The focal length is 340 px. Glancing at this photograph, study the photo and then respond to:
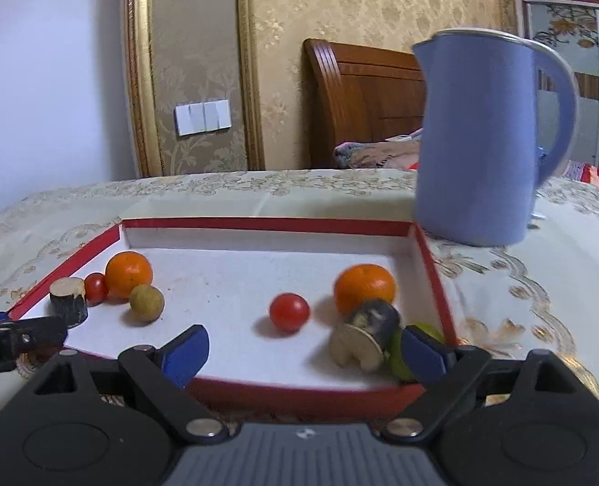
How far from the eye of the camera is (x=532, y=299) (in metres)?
0.237

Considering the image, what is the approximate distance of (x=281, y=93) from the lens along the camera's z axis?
44.94 inches

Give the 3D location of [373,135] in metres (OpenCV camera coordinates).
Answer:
(0.288, -0.422, 1.278)

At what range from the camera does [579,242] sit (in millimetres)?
320

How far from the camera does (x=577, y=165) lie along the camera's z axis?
5.402 feet

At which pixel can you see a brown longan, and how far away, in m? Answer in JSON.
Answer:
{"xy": [147, 303], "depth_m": 0.237}

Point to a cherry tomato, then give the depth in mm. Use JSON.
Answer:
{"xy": [95, 288], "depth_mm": 261}

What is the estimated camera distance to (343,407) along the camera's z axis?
0.502ft

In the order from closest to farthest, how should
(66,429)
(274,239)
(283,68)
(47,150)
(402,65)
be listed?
(66,429) → (274,239) → (47,150) → (283,68) → (402,65)

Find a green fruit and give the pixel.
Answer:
(399, 359)

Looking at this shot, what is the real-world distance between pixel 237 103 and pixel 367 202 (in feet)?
2.432

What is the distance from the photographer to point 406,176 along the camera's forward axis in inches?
22.64

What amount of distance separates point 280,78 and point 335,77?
0.672 ft

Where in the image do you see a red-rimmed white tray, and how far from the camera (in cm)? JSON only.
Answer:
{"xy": [268, 226], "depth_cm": 33.0}

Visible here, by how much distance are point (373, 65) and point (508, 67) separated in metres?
1.145

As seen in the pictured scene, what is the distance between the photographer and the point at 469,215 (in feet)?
1.082

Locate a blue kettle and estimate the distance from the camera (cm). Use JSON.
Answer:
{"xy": [489, 139], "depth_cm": 29.9}

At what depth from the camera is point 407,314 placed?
0.237 meters

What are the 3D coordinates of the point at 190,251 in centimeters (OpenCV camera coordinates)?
(-11.4, 0.8, 34.8)

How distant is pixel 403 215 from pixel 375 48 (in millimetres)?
1183

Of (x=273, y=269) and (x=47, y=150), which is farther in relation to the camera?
(x=47, y=150)

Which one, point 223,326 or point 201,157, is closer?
point 223,326
